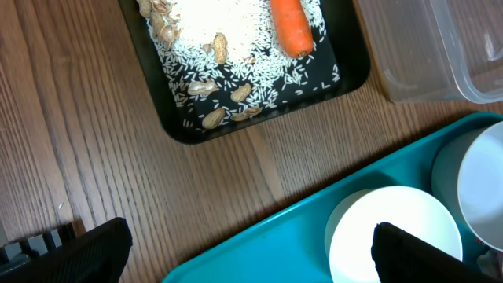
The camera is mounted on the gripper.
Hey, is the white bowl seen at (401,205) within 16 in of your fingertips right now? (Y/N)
Y
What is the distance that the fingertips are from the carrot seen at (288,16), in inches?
7.8 in
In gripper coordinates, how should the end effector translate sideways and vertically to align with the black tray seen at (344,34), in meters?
right 0.087 m and up 0.058 m
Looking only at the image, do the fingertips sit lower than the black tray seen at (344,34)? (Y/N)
Y
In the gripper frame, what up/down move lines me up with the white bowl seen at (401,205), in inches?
down 2.9 in
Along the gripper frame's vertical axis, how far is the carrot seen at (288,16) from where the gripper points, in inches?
up 2.9 in
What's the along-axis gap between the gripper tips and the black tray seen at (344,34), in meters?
0.188 m
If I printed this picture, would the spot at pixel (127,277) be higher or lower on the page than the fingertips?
lower
